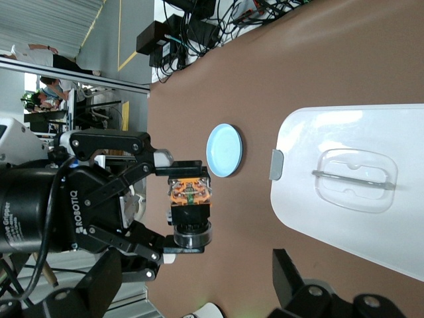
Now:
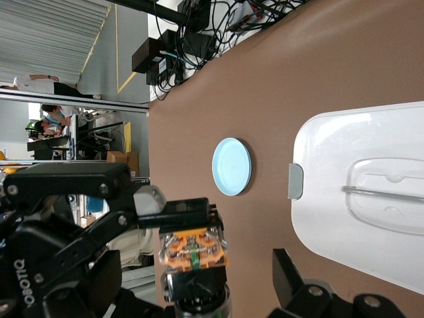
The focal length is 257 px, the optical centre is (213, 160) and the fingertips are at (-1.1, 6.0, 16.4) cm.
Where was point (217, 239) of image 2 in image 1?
[206, 186]
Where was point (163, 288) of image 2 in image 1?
[168, 216]
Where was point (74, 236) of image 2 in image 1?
[110, 178]
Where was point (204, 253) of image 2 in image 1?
[196, 194]
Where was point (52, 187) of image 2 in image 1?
[101, 143]
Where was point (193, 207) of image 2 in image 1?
[191, 164]
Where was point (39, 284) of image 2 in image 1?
[87, 206]
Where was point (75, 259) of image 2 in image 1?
[113, 191]
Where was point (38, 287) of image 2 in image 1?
[86, 208]
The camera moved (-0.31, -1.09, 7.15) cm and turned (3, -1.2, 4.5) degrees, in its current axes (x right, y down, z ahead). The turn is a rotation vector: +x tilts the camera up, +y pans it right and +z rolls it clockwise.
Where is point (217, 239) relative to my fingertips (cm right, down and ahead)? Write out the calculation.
In image 1: (206, 186)
Lens distortion: small
With the camera's turn undone = (206, 186) rotated by (-3, 1.2, -4.5) degrees = (214, 200)
Disparity in y = 200 − 239 = -39 px
Pixels from centre = 200 − 160 = 40 px
Depth = (focal length × move down − pixels from centre × move ahead) / disparity = (257 × (-1.09) − 40 × 7.15) / (-39) = (-280.13 − 286) / (-39) = -566.13 / (-39) = 14.5 cm
Right of the camera = (x − centre x) × depth / focal length = (217 − 213) × 14.5 / 257 = 0.2 cm
Down from the camera = (y − centre y) × depth / focal length = (239 − 160) × 14.5 / 257 = 4.5 cm
From the fingertips = (right, down, depth) − fingertips = (0.2, 4.5, 14.5) − (-1.1, 6.0, 16.4) = (1.3, -1.5, -1.9) cm
Between the fingers? maybe
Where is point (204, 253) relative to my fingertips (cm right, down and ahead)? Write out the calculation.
In image 1: (196, 194)
Lens distortion: small
With the camera's turn undone = (196, 194) rotated by (-3, 1.2, -4.5) degrees = (205, 209)
Disparity in y = 209 − 253 = -44 px
Pixels from centre = 209 − 160 = 49 px
Depth = (focal length × move down − pixels from centre × move ahead) / disparity = (257 × (-1.09) − 49 × 7.15) / (-44) = (-280.13 − 350.35) / (-44) = -630.48 / (-44) = 14.3 cm
Right of the camera = (x − centre x) × depth / focal length = (204 − 213) × 14.3 / 257 = -0.5 cm
Down from the camera = (y − centre y) × depth / focal length = (253 − 160) × 14.3 / 257 = 5.2 cm
From the fingertips = (right, down, depth) − fingertips = (-0.5, 5.2, 14.3) − (-1.1, 6.0, 16.4) = (0.6, -0.8, -2.1) cm
Between the fingers? yes
